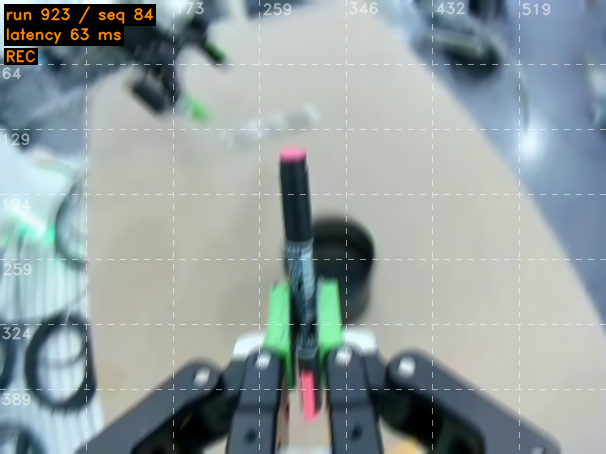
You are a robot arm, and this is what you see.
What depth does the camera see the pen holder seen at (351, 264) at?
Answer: 13.4 in
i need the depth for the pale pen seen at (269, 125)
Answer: 21.2 in
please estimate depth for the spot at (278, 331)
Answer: 4.4 in
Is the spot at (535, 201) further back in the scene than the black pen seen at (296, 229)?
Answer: Yep
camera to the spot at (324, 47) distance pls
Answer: 24.4 in
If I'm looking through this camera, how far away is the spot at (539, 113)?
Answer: 62.9 in
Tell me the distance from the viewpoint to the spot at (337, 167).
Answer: 19.4 in
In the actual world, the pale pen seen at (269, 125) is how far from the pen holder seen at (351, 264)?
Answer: 11.2 in
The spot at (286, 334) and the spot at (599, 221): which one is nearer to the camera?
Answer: The spot at (286, 334)
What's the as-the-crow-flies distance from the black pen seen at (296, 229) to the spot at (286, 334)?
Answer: 1.3 in
